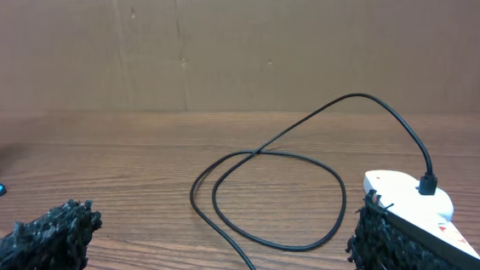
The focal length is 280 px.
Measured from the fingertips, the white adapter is 27 cm away.
